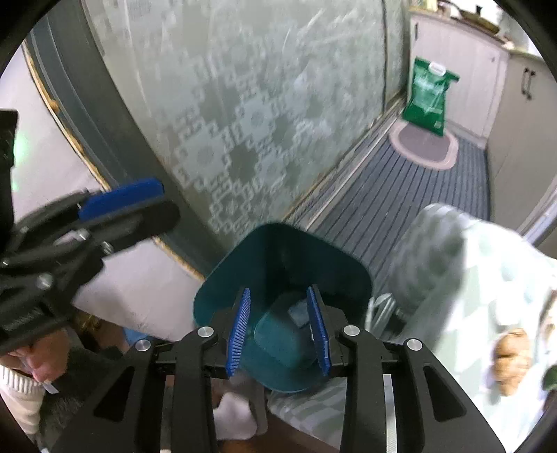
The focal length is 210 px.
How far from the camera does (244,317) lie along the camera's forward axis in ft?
0.32

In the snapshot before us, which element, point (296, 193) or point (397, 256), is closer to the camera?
point (397, 256)

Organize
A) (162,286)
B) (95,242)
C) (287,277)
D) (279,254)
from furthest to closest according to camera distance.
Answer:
(287,277) > (279,254) > (162,286) > (95,242)

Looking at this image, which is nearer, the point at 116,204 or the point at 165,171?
the point at 116,204

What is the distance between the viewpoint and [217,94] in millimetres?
235

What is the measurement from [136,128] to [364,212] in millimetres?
667

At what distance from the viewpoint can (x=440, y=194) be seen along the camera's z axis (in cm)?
65.1

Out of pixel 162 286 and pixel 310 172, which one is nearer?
pixel 162 286

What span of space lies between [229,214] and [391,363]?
35.3cm

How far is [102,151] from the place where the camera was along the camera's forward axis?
0.15 meters

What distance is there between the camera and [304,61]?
0.30 metres

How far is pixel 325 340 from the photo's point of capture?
0.245 feet

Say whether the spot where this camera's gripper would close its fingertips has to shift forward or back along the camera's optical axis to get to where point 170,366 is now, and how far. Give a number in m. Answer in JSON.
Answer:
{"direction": "back", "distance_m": 0.068}

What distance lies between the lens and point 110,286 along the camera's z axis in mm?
201

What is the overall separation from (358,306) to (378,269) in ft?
0.93

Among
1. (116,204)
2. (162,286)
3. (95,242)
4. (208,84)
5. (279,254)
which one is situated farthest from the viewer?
(279,254)

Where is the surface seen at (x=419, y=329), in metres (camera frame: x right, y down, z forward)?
(0.116, 0.078, 0.135)

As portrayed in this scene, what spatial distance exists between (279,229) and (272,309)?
268mm

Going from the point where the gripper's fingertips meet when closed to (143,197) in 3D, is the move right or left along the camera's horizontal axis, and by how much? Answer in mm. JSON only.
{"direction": "left", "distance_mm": 88}

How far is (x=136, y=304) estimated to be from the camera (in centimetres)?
24.2

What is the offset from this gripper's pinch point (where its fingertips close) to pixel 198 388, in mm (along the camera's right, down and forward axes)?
(-25, 10, -80)

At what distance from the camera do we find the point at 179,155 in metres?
0.25

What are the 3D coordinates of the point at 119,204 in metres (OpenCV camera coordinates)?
(-0.099, -0.019, 0.107)

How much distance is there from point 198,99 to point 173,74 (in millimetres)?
52

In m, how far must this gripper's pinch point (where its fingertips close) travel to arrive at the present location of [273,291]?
0.41

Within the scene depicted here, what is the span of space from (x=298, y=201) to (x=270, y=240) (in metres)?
0.21

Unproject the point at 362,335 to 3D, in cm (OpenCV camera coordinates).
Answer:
(3.3, 4.0, 7.3)
